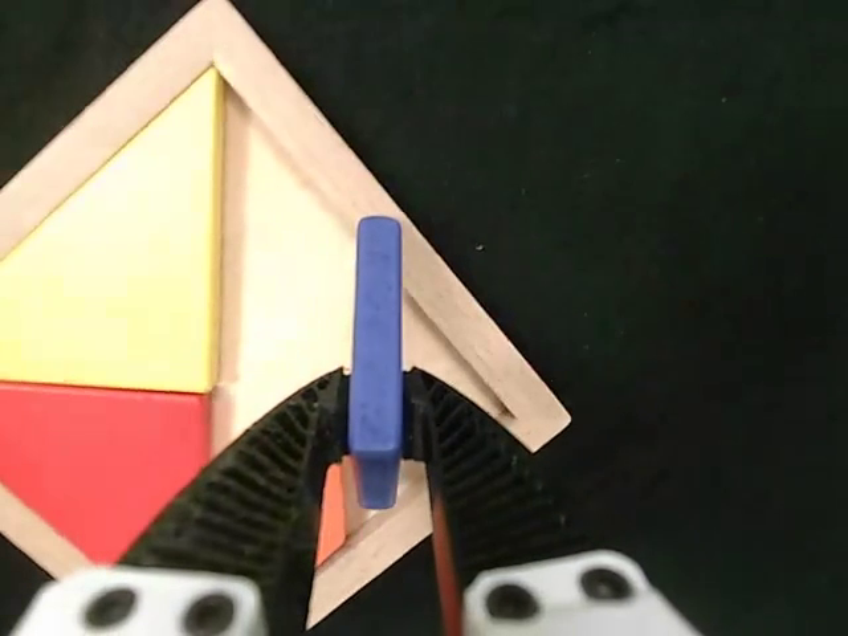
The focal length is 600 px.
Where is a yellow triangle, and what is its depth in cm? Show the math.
Location: (110, 290)
Edge pixels: (38, 228), (219, 230)
Size in pixels = √((219 − 38)² + (230 − 228)²) = 181 px
Physical size ≈ 4.0 cm
Distance from the camera = focal length × physical size / size in pixels = 600 × 4.0 / 181 = 13.3 cm
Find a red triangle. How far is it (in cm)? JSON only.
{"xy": [96, 457], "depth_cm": 14.8}
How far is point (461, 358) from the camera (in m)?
0.152
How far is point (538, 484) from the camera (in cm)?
9.8
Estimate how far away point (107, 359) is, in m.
0.144
